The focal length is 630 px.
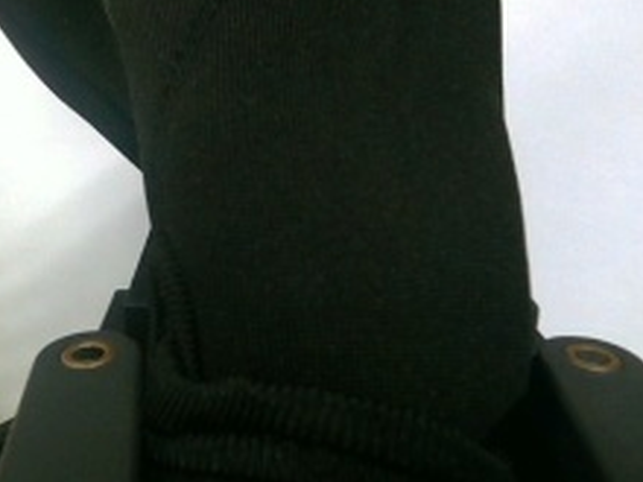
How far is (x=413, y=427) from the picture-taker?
0.07 m

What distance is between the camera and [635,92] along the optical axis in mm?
242

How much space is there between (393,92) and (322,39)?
1.1 cm

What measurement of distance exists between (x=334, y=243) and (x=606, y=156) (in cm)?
18.8

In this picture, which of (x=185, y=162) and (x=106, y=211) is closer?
(x=185, y=162)

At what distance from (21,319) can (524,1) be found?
22.3 cm

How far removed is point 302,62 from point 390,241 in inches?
0.99

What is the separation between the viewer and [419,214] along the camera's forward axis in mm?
79

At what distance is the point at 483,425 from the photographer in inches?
3.01

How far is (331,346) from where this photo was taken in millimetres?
73

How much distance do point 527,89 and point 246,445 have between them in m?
0.21

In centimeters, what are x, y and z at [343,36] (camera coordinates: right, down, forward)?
(0.3, -2.6, 8.3)

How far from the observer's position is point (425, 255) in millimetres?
77

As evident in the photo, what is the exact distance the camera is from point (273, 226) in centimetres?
7.6

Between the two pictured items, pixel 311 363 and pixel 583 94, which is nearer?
pixel 311 363

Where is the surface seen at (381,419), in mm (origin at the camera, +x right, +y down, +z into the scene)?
(6, 20, 69)

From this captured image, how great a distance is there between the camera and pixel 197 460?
6.6cm

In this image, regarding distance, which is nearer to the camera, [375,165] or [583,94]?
[375,165]

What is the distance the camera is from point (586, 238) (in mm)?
223

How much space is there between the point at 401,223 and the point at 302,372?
0.071ft

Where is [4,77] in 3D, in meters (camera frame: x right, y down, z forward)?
(-0.128, -0.066, 0.246)
